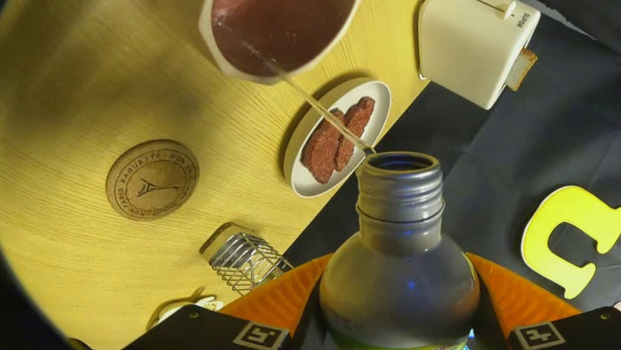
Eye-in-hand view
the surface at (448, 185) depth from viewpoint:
0.61 metres
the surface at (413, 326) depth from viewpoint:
0.08 metres
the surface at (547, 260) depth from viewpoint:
0.52 metres
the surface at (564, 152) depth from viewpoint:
0.53 metres
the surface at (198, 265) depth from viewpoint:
0.37 metres
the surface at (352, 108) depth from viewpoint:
0.40 metres
